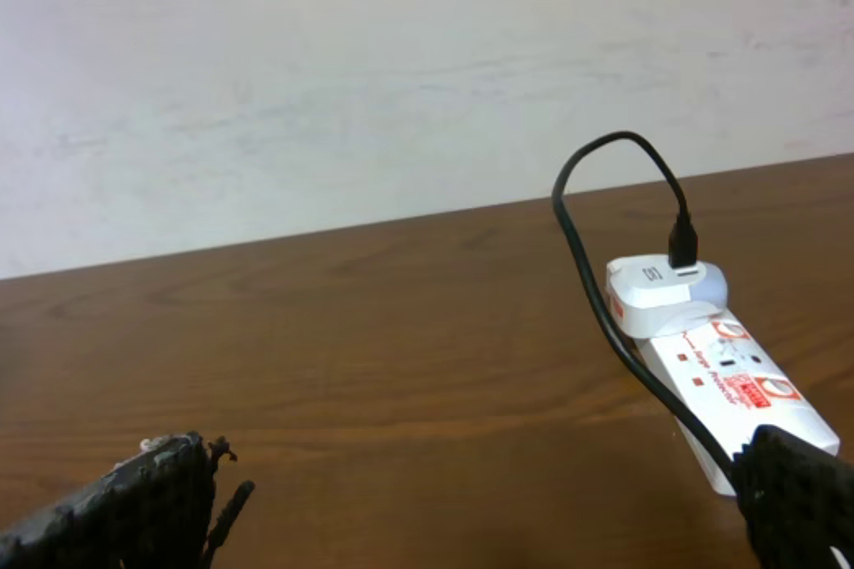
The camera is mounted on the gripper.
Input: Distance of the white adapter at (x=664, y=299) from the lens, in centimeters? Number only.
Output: 32.5
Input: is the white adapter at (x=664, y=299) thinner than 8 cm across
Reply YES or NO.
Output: YES.
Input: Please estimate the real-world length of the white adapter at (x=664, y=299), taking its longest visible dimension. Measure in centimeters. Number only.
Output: 7.3
